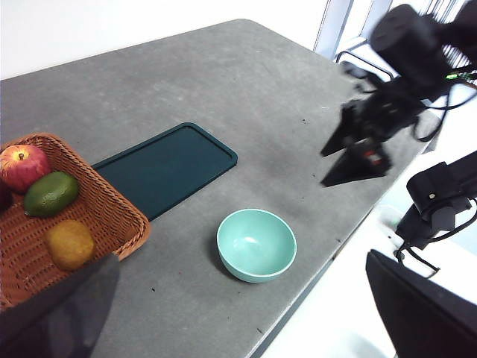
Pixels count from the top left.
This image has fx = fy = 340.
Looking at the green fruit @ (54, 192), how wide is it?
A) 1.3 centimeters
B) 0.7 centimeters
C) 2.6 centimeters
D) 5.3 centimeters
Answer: D
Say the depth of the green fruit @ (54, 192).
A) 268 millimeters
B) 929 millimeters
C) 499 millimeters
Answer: C
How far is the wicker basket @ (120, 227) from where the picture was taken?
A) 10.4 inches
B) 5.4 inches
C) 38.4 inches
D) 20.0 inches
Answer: D
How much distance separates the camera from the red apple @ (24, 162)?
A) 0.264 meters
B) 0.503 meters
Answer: B
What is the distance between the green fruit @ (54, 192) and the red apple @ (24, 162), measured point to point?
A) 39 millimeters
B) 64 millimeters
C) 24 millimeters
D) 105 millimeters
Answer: B
